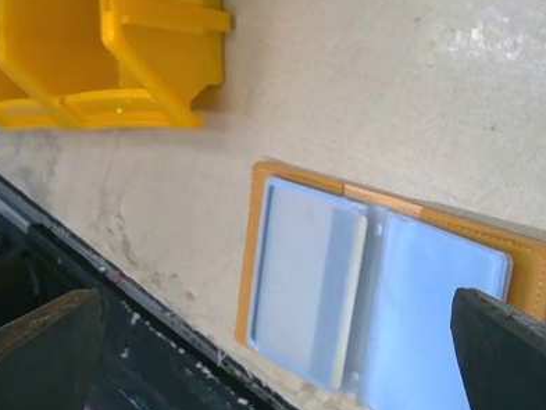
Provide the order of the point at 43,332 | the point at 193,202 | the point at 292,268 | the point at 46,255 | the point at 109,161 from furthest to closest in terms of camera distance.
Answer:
the point at 46,255 → the point at 109,161 → the point at 193,202 → the point at 292,268 → the point at 43,332

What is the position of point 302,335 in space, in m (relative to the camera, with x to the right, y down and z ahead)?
(0.014, 0.064, 0.298)

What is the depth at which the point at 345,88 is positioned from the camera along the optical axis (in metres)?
0.279

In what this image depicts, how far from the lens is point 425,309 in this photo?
0.248m

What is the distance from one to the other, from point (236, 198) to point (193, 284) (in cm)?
7.0

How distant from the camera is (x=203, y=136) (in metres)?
0.353

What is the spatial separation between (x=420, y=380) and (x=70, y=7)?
0.295 meters

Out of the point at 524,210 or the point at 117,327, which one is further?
the point at 117,327

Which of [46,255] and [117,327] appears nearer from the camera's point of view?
[117,327]

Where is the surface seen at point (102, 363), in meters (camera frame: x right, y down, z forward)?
(-0.128, 0.118, 0.453)

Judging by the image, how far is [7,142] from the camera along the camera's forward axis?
0.547 metres

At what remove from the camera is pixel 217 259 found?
0.356 meters

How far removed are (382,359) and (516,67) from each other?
0.134 meters

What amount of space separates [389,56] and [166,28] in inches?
4.28

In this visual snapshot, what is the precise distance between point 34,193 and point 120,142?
0.148 meters

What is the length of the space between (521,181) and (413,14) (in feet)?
0.272

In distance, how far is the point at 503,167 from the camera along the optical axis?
23.0 centimetres

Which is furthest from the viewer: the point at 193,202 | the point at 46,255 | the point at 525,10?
the point at 46,255

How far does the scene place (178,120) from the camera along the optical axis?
315 millimetres

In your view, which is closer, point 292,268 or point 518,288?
point 518,288

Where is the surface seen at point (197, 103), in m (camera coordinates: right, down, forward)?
(-0.044, -0.059, 0.354)

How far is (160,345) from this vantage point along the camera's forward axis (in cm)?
40.0

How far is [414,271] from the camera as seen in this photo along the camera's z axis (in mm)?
251
